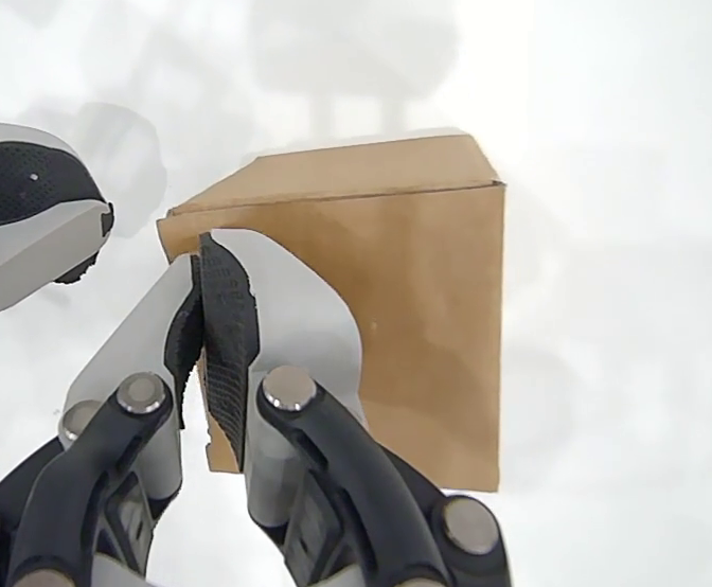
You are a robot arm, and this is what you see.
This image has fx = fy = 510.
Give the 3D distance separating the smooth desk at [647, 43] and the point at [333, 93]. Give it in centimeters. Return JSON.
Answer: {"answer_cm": 10}
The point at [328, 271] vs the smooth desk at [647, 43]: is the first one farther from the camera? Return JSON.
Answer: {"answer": false}
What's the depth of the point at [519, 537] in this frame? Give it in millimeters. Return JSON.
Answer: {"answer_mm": 257}
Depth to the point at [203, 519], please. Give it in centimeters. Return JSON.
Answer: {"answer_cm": 29}
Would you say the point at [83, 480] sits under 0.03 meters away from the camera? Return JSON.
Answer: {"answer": false}
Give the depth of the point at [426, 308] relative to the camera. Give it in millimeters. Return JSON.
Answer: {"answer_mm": 123}
